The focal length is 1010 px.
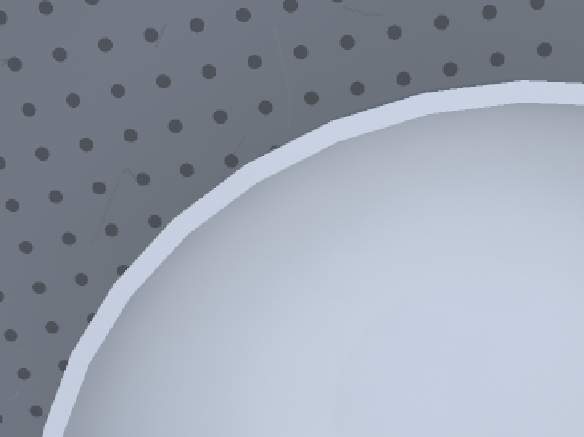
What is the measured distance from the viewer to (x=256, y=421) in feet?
0.658

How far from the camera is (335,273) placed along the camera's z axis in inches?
7.55

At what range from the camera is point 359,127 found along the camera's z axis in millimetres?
137

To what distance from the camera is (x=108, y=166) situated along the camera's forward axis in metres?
0.194

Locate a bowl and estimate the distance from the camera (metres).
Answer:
[534, 362], 0.197 metres

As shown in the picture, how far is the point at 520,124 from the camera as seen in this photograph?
0.524 ft

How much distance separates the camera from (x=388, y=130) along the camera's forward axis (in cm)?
15.5

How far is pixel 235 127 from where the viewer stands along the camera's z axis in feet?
0.625

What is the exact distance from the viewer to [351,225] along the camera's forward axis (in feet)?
0.602
